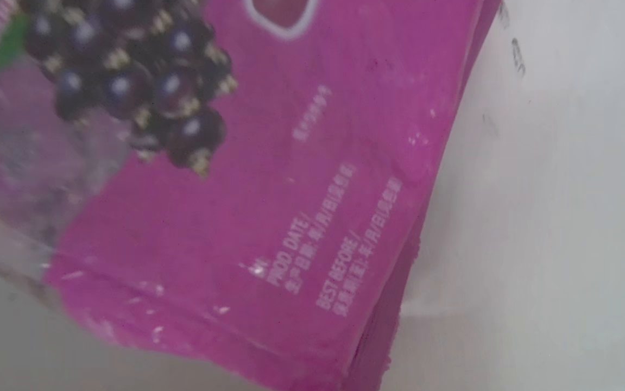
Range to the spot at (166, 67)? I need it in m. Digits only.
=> 0.102
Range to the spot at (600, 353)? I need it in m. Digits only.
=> 0.102
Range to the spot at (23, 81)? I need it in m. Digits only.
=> 0.113
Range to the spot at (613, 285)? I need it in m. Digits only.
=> 0.106
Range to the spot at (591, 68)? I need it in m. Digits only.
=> 0.124
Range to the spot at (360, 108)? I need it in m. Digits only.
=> 0.092
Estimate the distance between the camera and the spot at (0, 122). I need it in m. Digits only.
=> 0.110
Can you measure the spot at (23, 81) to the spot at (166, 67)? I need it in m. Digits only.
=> 0.039
